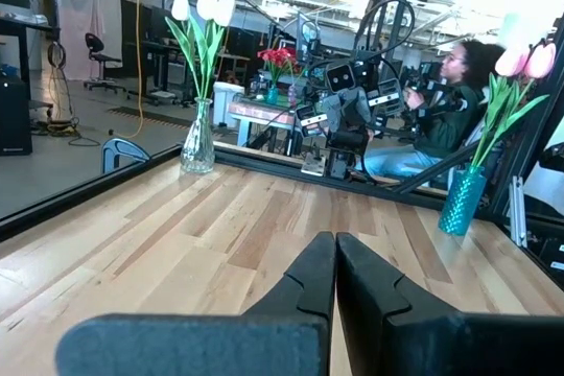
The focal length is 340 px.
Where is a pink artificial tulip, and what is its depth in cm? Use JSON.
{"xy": [541, 62], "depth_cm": 49.8}
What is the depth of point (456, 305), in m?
0.426
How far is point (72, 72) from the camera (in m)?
4.255
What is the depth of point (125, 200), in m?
0.518
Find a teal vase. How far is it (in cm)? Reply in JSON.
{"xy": [469, 182], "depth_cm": 61.5}
